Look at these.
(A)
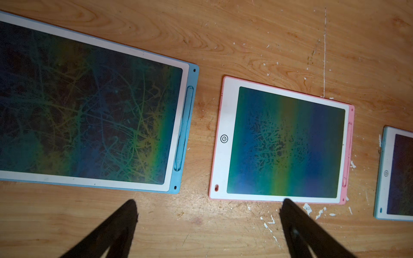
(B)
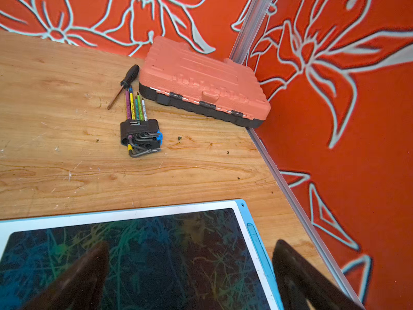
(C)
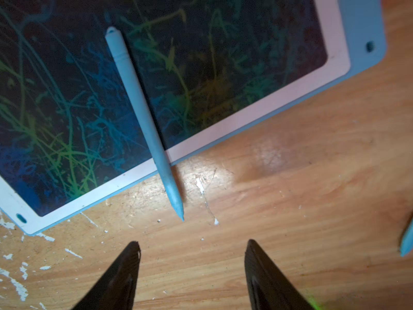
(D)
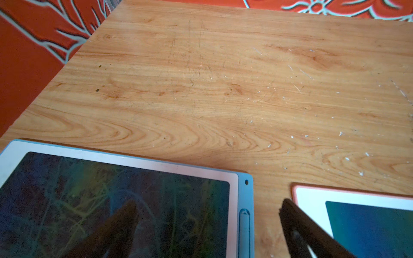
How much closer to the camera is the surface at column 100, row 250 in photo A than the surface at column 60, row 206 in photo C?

0.069m

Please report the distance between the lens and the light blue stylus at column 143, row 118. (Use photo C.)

0.106m

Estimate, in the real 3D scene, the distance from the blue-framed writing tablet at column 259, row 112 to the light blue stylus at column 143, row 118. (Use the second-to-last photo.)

0.071m

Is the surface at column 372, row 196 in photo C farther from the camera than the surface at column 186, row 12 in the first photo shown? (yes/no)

No

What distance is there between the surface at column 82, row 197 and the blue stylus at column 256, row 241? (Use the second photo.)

0.212m

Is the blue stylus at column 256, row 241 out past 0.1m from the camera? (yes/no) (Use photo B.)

Yes

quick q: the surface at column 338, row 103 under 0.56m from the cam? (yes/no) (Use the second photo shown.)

Yes

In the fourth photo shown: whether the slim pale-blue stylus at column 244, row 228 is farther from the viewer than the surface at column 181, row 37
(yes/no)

No

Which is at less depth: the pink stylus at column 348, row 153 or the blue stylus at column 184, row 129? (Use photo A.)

The blue stylus

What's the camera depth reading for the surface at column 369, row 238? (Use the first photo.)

0.309m

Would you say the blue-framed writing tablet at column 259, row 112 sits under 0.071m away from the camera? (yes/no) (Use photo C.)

No

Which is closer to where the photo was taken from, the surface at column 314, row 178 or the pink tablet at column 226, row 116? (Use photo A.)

The pink tablet at column 226, row 116

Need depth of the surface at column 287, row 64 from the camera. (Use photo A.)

0.266m

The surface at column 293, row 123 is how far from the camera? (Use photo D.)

0.191m

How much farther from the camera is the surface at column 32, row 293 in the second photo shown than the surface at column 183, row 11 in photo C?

0.038m

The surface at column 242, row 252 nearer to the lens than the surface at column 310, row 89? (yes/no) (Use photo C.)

No

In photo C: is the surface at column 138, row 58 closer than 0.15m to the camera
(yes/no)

Yes

